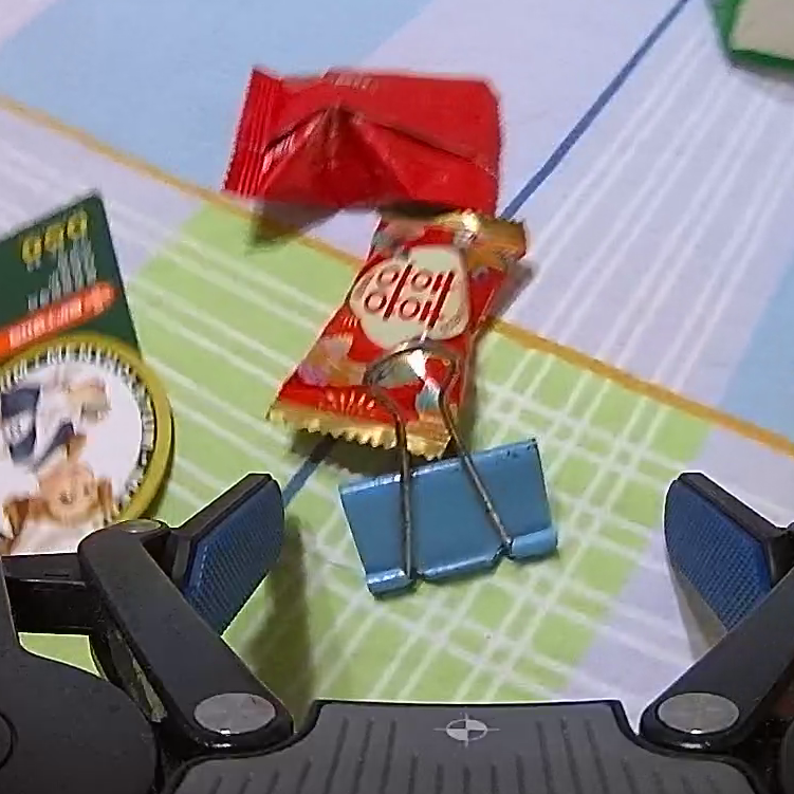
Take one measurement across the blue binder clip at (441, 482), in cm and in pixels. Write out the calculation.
Actual size ≈ 5.4 cm
Edge pixels: (407, 344), (464, 575)
Apparent size = √((464 - 407)² + (575 - 344)²) = 238 px
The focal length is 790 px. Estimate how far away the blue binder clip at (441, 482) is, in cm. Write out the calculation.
Distance = focal length · actual size / apparent size = 790 · 5.4 / 238 = 17.9 cm
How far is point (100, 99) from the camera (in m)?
0.28
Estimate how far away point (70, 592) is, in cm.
8.1
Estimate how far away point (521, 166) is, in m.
0.24
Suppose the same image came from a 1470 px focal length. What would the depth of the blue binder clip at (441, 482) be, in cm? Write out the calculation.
Distance = focal length · actual size / apparent size = 1470 · 5.4 / 238 = 33.4 cm
